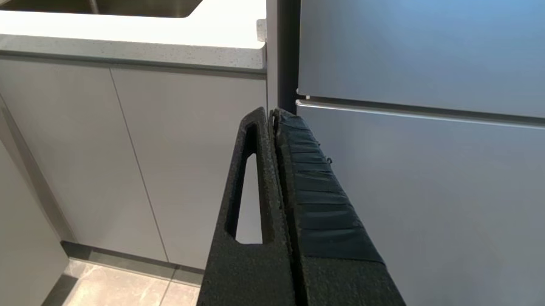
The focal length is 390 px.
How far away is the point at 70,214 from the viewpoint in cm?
108.1

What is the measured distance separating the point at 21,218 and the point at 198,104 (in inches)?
23.14

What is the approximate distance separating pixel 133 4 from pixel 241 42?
2.148ft

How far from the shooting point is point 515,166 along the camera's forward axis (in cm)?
59.1

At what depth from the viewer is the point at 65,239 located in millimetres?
1181

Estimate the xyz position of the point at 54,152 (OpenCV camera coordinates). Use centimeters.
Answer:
(-53.5, 0.0, 91.3)

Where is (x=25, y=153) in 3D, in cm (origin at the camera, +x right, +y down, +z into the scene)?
(-62.6, 0.1, 93.4)

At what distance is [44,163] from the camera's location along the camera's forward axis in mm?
951

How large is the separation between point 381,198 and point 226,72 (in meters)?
0.341

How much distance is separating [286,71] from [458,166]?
0.993 feet

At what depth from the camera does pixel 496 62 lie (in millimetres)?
500

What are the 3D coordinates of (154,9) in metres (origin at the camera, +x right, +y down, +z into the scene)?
(-0.349, -0.422, 1.103)

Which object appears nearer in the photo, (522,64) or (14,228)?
(522,64)

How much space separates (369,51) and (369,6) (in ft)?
0.199

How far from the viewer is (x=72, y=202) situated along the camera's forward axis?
3.404ft

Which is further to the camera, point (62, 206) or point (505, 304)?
point (62, 206)

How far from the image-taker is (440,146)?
0.593 meters

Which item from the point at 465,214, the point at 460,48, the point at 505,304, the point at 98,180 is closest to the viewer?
the point at 460,48

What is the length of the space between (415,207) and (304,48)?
337 mm

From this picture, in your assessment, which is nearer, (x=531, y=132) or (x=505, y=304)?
(x=531, y=132)

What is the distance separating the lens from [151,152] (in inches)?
33.13

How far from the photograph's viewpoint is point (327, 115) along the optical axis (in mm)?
596

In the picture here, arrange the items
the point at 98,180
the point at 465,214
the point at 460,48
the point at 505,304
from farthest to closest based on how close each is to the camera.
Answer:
the point at 98,180
the point at 505,304
the point at 465,214
the point at 460,48
